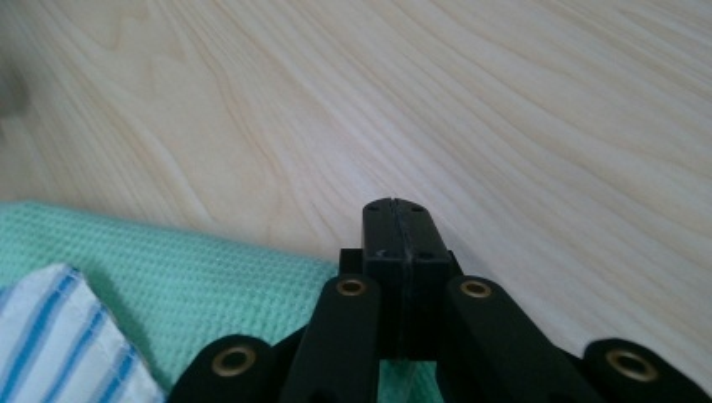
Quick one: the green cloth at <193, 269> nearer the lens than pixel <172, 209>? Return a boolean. true
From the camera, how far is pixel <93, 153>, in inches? Roughly 5.9 inches from the viewpoint.
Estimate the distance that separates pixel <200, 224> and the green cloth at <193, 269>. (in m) My estimate is 0.042 metres.
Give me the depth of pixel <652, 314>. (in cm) Around 11.1 centimetres.
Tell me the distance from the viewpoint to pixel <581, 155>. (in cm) 13.5 centimetres, roughly.
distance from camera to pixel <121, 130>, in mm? Estimated at 154 millimetres.
